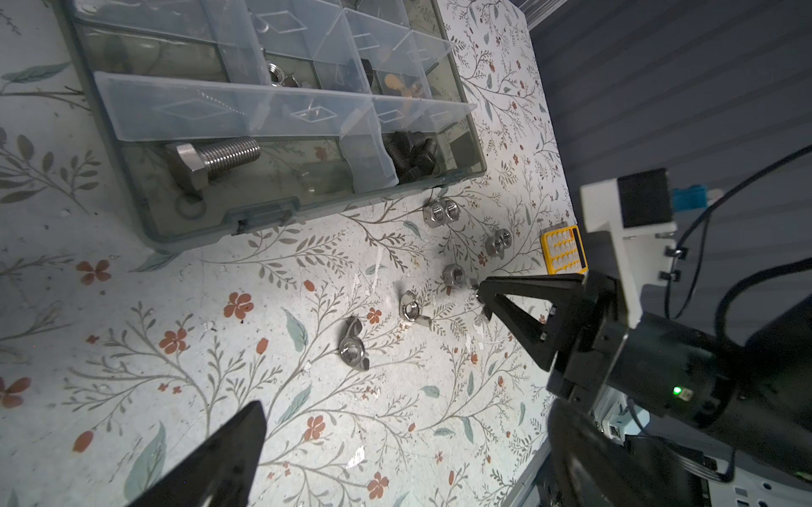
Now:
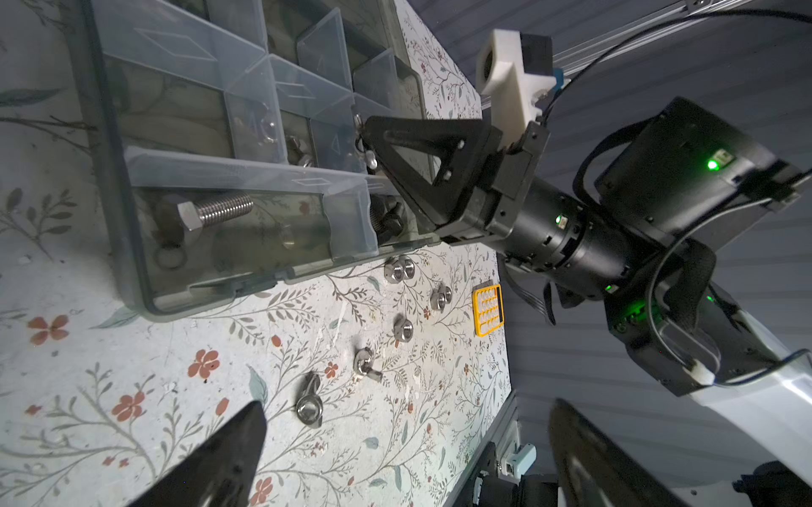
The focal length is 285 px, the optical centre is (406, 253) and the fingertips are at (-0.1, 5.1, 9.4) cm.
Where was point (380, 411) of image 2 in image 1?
[437, 359]
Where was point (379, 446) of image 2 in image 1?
[441, 396]
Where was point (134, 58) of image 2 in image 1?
[123, 22]
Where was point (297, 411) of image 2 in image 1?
[340, 354]
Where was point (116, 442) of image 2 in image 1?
[167, 371]
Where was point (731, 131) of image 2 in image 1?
out of view
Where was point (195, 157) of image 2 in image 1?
[165, 81]
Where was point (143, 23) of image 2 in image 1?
out of view
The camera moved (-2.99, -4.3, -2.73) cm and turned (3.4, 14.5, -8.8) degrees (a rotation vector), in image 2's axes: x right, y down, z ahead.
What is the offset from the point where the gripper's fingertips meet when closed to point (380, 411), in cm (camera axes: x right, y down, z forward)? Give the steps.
In image 1: (437, 359)
Lens distortion: small
Without the rotation = (437, 359) rotated by (-3.4, -14.5, 8.8) degrees = (346, 378)
Parallax in x = 346 - 380 = -34 px
Pixels from centre = 346 - 406 = -60 px
Depth = (focal length * move right - pixels from centre * move ahead) / parallax = (285 * (-2.99) - (-60) * (-2.73)) / (-34) = (-852.15 - 163.8) / (-34) = -1015.95 / (-34) = 29.9 cm
Right of the camera ~ -2.7 cm
Down from the camera ~ 15.5 cm
From the fingertips = (right, down, depth) - fingertips = (-2.7, 15.5, 29.9) - (-0.1, 5.1, 9.4) = (-2.6, 10.4, 20.5) cm
Between the fingers? no
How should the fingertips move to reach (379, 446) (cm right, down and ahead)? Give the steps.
In image 1: (441, 396)
Lens distortion: small
Without the rotation = (441, 396) rotated by (-3.4, -14.5, 8.8) degrees = (344, 418)
Parallax in x = 344 - 379 = -35 px
Pixels from centre = 344 - 406 = -62 px
Depth = (focal length * move right - pixels from centre * move ahead) / parallax = (285 * (-2.99) - (-62) * (-2.73)) / (-35) = (-852.15 - 169.26) / (-35) = -1021.41 / (-35) = 29.2 cm
Right of the camera ~ -2.8 cm
Down from the camera ~ 18.6 cm
From the fingertips = (right, down, depth) - fingertips = (-2.8, 18.6, 29.2) - (-0.1, 5.1, 9.4) = (-2.7, 13.5, 19.8) cm
Between the fingers? no
